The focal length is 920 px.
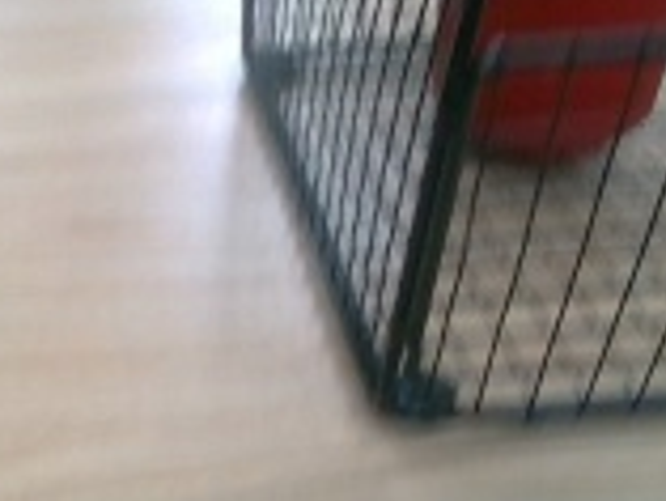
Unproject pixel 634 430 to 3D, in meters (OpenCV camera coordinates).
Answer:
(0.073, 0.045, 0.245)

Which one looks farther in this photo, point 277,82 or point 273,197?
point 277,82

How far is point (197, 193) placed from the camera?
30.8 cm

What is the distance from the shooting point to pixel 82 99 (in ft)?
1.157

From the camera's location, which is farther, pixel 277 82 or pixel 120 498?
pixel 277 82

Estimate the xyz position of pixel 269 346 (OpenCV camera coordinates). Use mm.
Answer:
(-18, 26, 253)

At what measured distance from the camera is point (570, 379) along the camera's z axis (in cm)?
25.6

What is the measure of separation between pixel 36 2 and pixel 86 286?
218 millimetres

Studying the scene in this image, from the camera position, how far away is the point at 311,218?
30.1cm

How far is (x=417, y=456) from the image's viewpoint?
0.751 ft

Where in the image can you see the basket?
[405, 193]

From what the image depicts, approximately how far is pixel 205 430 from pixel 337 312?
5.9cm

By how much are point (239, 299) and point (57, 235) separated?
0.064 metres

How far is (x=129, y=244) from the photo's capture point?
0.284 metres

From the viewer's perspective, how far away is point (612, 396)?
0.253 metres

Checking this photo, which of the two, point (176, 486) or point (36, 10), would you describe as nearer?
point (176, 486)

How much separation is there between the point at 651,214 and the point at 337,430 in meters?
0.145

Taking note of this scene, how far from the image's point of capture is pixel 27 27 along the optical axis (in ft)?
1.321
